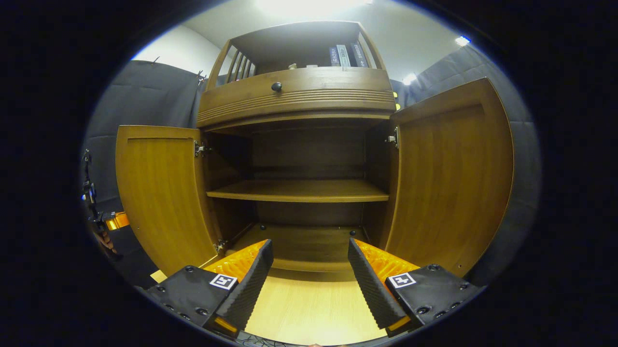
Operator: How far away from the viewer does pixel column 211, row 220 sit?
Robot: 45.3 cm
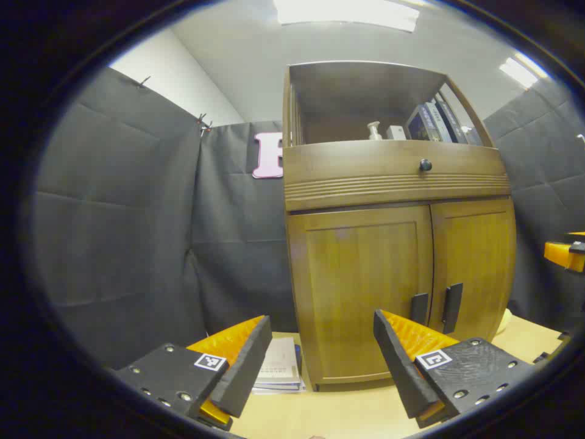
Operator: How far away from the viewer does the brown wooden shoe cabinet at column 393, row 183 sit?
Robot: 11.1 cm
